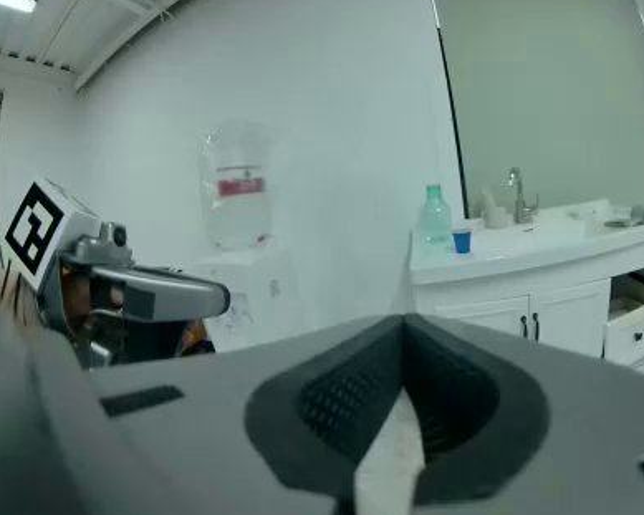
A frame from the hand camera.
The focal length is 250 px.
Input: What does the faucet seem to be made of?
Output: Shiny metal
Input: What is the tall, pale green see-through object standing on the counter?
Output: A bottle
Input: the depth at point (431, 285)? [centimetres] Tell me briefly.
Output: 68.4 cm, roughly.
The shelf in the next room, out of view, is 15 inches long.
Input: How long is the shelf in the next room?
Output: The shelf in the next room is 15 inches long.
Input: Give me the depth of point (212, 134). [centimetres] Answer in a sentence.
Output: Point (212, 134) sits about 89.1 cm away.
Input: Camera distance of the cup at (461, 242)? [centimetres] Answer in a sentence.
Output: I'd say 74.3 cm.
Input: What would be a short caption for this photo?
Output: Robot gripper facing a bathroom-style vanity
